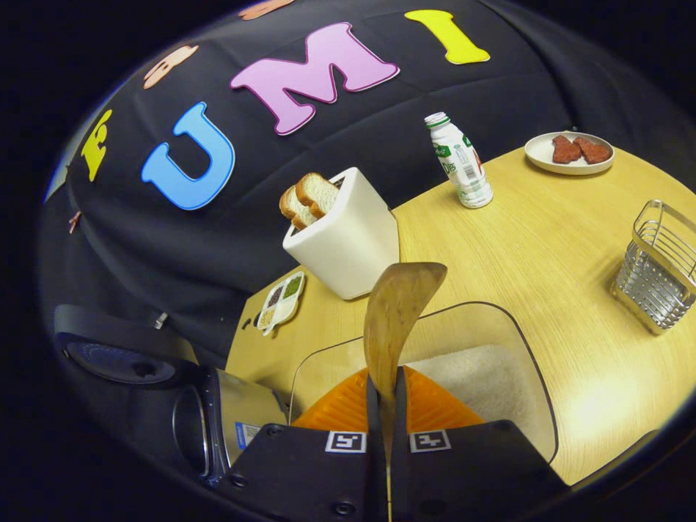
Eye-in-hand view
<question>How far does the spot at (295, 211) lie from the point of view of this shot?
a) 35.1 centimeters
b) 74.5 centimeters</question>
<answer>a</answer>
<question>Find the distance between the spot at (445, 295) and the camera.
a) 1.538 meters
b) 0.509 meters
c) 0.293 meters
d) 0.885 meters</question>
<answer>c</answer>
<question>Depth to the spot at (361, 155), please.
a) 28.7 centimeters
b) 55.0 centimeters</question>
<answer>b</answer>
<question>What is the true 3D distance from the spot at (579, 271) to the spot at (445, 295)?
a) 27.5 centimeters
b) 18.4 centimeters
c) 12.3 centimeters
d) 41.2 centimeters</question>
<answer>b</answer>
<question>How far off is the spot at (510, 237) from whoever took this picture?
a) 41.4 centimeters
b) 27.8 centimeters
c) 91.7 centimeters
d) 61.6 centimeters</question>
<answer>b</answer>
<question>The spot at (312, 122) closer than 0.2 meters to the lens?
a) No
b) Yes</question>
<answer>a</answer>
